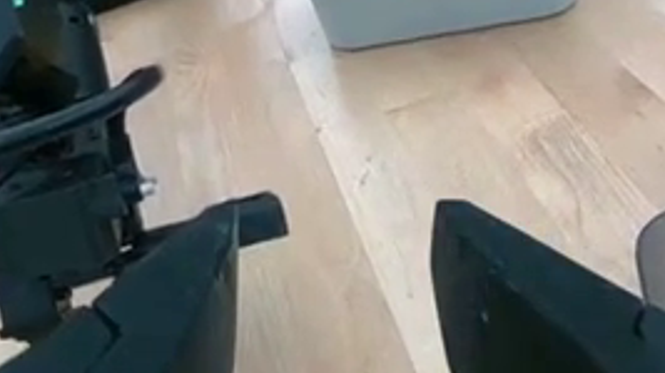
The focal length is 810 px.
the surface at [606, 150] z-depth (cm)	45.3
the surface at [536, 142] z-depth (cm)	47.2
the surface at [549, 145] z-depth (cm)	46.8
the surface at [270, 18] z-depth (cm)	66.1
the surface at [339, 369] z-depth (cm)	39.1
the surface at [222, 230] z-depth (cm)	9.5
